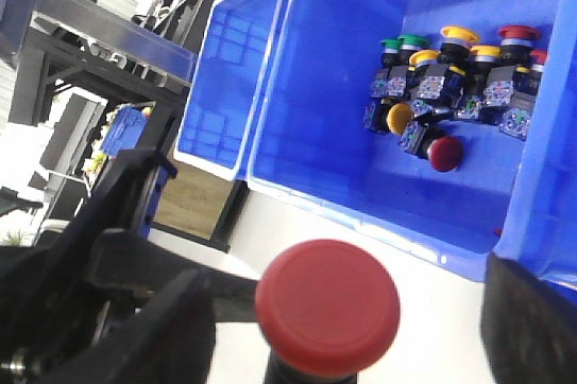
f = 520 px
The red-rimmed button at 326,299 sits 2.4 cm from the gripper's fingertips.
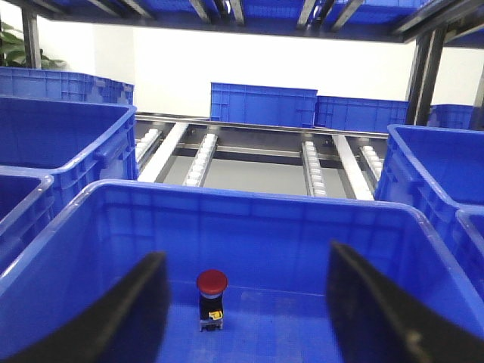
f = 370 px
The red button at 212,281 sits 35.2 cm from the gripper's fingertips.
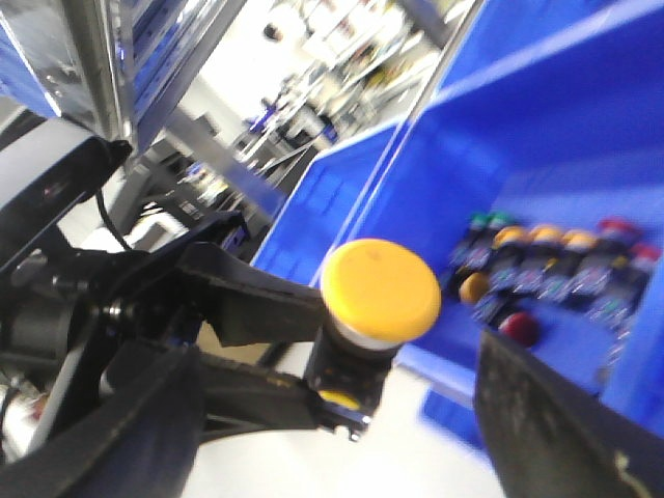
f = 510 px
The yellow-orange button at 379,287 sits 4.0 cm from the gripper's fingertips.
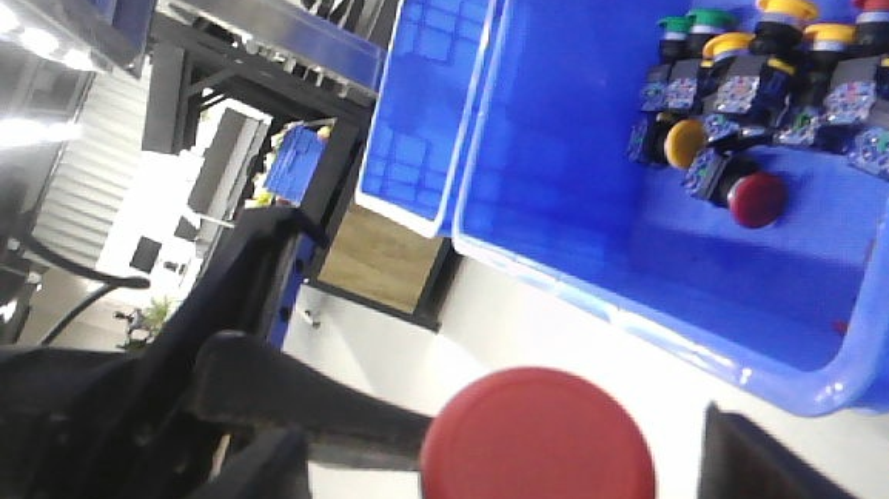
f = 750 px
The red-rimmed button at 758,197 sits 40.9 cm from the gripper's fingertips.
